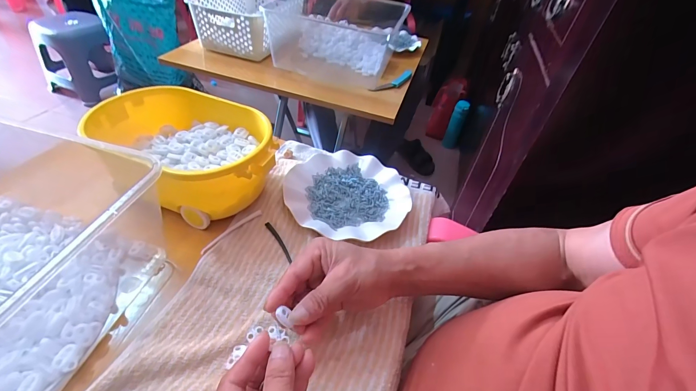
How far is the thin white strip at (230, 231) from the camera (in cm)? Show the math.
Edges: (200, 252), (260, 210)
Real size across the view ≈ 9.8 cm
Size in the image = √((260 − 200)² + (252 − 210)²) = 73 px
Focal length ≈ 330 px
Depth = focal length × real size / size in the image = 330 × 9.8 / 73 = 44.3 cm
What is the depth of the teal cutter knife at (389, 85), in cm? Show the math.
Edges: (372, 91), (412, 70)
Real size across the view ≈ 11.5 cm
Size in the image = √((412 − 372)² + (91 − 70)²) = 45 px
Depth = focal length × real size / size in the image = 330 × 11.5 / 45 = 84.3 cm
